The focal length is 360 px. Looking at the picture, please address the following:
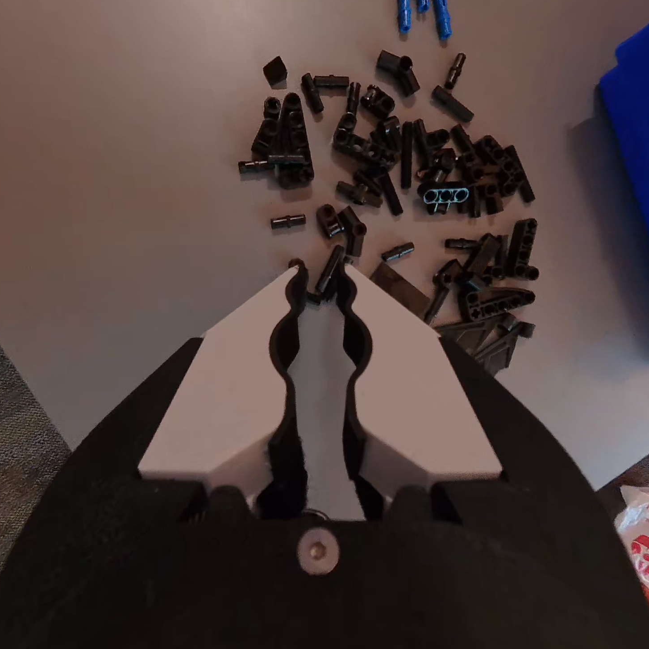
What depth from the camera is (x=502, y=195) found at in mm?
182

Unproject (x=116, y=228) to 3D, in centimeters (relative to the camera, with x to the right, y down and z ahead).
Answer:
(-9.0, -4.3, 15.3)

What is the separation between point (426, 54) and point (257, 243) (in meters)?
0.125

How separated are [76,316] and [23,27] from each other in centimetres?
11.7

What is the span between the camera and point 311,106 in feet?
0.530

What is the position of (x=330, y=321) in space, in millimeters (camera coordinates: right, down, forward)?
(3, -3, 178)

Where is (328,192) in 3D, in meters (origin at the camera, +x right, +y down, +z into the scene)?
(0.002, -0.065, 0.169)

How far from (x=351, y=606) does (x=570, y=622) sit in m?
0.026

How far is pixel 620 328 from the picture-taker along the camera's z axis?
0.700 feet

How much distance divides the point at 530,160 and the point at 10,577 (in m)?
0.240

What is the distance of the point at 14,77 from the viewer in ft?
0.451

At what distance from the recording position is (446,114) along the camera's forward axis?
0.574ft

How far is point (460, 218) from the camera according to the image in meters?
0.184

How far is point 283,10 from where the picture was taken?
0.504 feet

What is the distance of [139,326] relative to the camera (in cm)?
16.1

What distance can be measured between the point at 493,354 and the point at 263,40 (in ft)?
0.624

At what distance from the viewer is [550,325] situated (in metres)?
0.204
